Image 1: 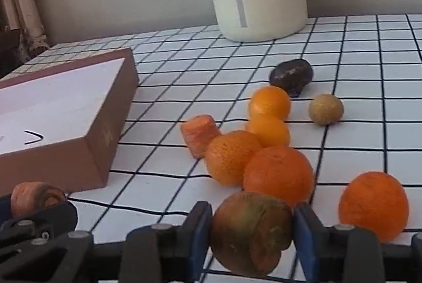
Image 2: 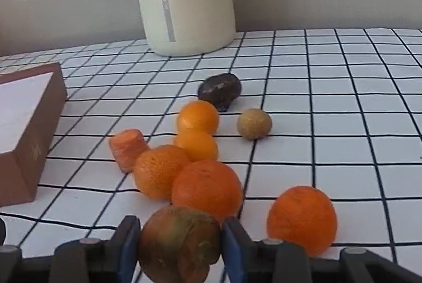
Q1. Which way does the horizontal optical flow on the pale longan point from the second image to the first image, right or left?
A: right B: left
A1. A

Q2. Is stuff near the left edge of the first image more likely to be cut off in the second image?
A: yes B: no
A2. A

